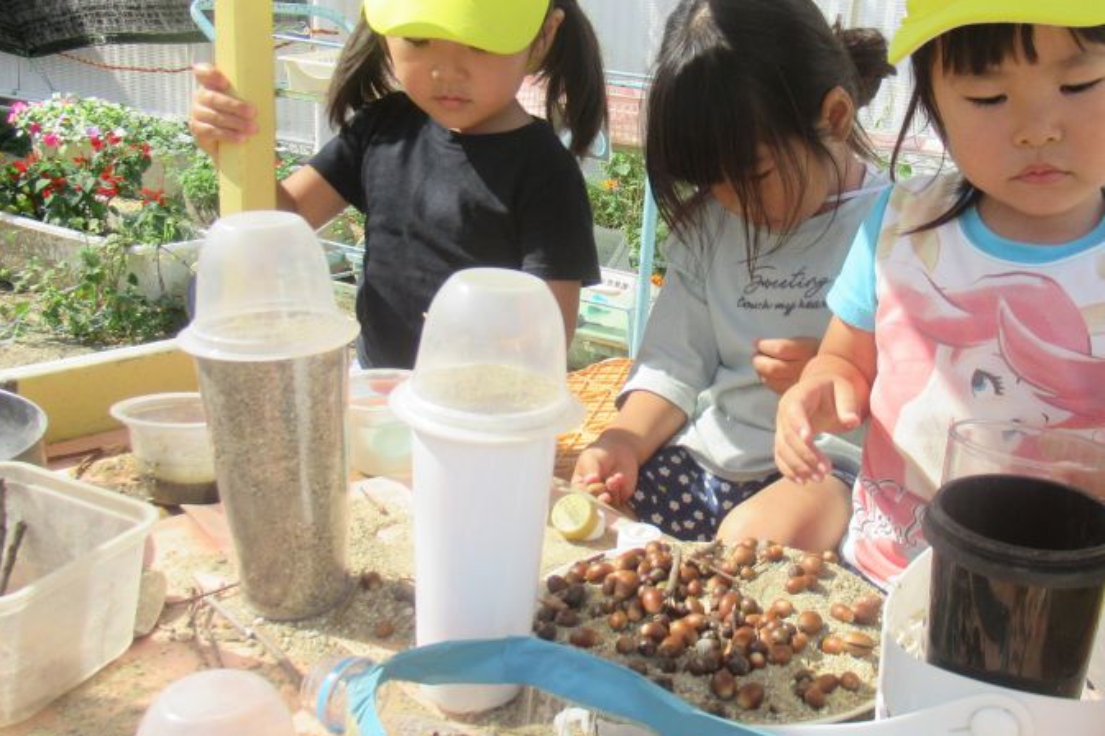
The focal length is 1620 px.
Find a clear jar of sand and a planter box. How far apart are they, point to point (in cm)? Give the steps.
Clear jar of sand: at (276, 408), depth ≈ 84.3 cm
Planter box: at (68, 243), depth ≈ 293.7 cm
Gap in the image plane ≈ 98.2 cm
Depth gap = 293.7 - 84.3 = 209.4 cm
Total distance = √(gap in the image plane² + depth gap²) = √(98.2² + 209.4²) = 231.3 cm
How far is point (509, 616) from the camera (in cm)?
81.2
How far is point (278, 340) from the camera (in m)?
0.834
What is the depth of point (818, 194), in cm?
129.8
